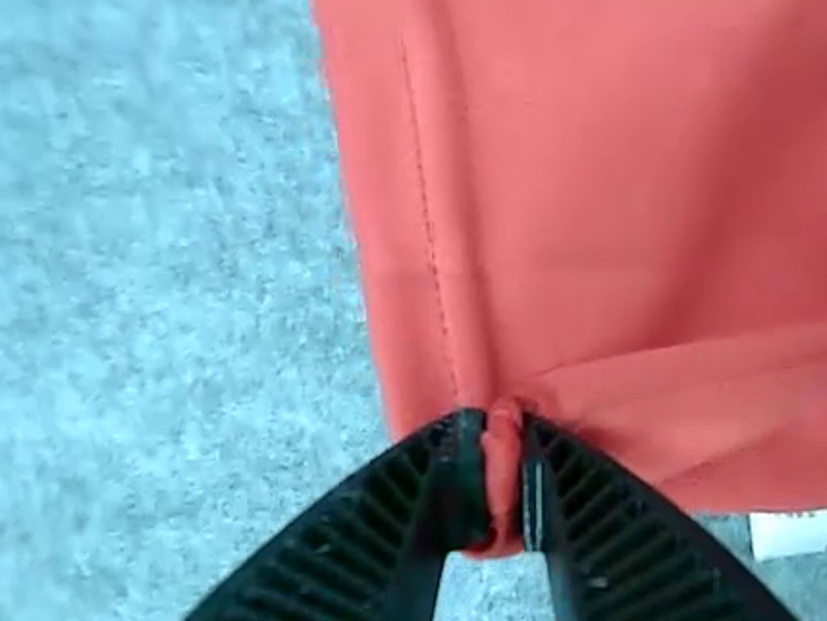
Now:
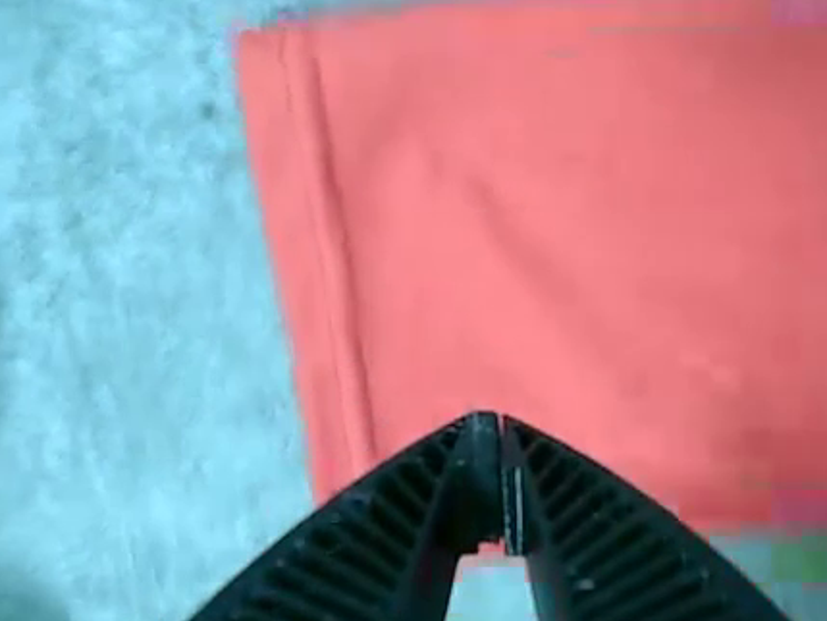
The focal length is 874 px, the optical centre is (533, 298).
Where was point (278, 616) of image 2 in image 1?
on the gripper
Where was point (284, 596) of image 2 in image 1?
on the gripper
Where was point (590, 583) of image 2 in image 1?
on the gripper
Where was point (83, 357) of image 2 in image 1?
out of view
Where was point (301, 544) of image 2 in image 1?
on the gripper
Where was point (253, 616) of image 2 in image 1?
on the gripper
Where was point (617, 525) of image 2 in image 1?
on the gripper
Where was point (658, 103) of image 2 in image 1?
out of view
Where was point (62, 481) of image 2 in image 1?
out of view
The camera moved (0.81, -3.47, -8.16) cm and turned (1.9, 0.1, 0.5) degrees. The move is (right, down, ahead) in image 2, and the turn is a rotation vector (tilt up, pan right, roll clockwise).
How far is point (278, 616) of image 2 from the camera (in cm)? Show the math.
Same point in image 1: it moves with the camera, so can't triangulate
Depth ≈ 9.0 cm
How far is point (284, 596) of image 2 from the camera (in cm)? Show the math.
Same point in image 1: it moves with the camera, so can't triangulate
Depth ≈ 9.2 cm
